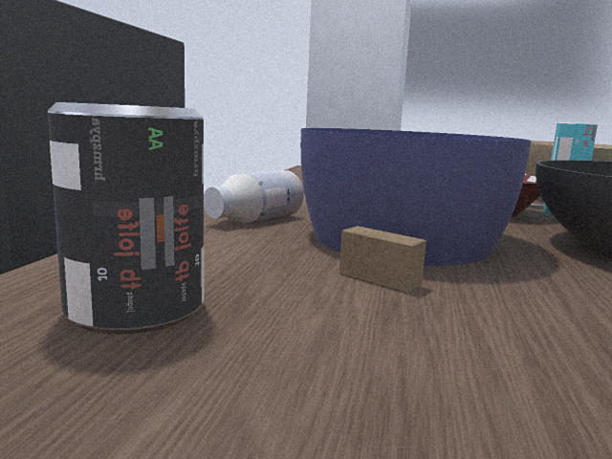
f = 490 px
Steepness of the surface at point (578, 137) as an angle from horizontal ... 90°
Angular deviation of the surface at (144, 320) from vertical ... 0°
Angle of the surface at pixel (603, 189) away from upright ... 9°
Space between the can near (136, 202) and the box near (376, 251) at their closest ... 10.4 centimeters
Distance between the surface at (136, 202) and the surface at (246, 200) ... 24.4 centimeters
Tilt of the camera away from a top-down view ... 77°
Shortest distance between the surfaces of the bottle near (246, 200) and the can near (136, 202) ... 15.4 centimeters
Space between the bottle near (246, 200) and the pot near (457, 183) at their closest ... 3.1 centimeters
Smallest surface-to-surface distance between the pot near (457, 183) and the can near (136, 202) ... 12.6 centimeters
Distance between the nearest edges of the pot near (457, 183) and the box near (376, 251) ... 1.7 centimeters
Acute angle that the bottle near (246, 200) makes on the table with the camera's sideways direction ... 50°
